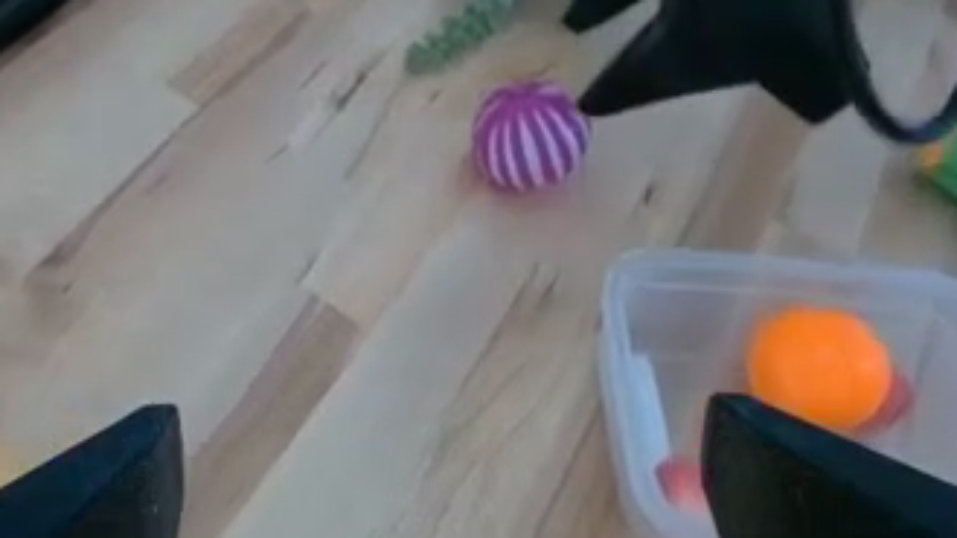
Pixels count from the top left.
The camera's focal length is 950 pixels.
If the ball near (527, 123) were slid to the toy orange near (818, 364), which way would it move in the image, down or up?
=> down
quick one: does the toy orange near (818, 364) move right or left to get to the ball?
=> left
For grasp planning: is the width of the ball more than 4.2 centimeters?
=> yes
